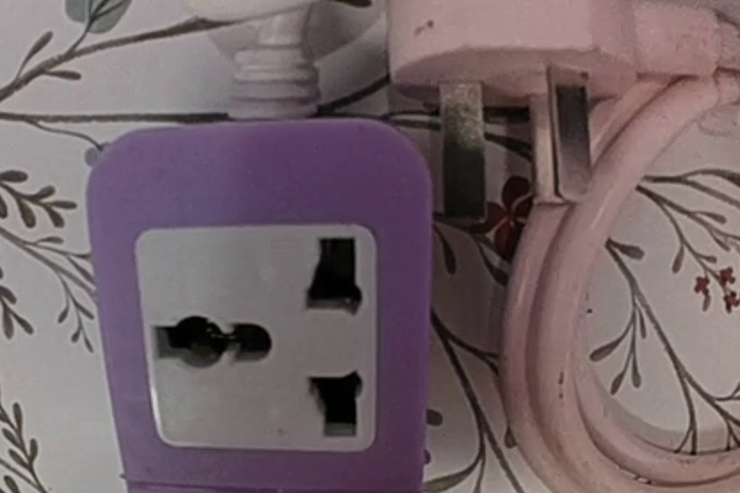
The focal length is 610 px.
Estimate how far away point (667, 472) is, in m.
0.114
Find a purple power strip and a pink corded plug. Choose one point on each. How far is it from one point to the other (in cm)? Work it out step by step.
Purple power strip: pixel (312, 171), depth ≈ 7.8 cm
Pink corded plug: pixel (525, 20), depth ≈ 6.5 cm
Offset across the image ≈ 3.2 cm
Depth offset = 7.8 - 6.5 = 1.3 cm
Total distance = √(offset across the image² + depth offset²) = √(3.2² + 1.3²) = 3.5 cm
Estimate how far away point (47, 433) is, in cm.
13.0
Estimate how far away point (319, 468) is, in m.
0.091
